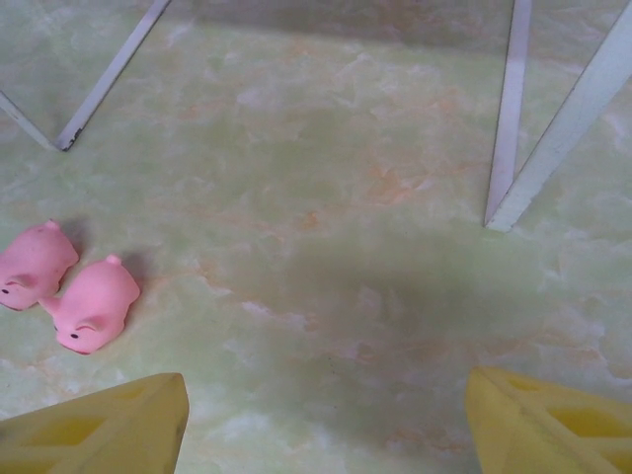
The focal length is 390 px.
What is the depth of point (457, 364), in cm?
18.0
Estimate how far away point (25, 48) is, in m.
0.311
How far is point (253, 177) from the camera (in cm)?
23.6
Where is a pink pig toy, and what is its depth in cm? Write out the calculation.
Position in the image: (89, 315)
Edges: (74, 279), (115, 338)
Apparent size = sqrt((115 - 74)^2 + (338 - 279)^2) = 72 px
Physical size: about 3.5 cm
Distance = focal length * physical size / apparent size = 390 * 3.5 / 72 = 19.0 cm
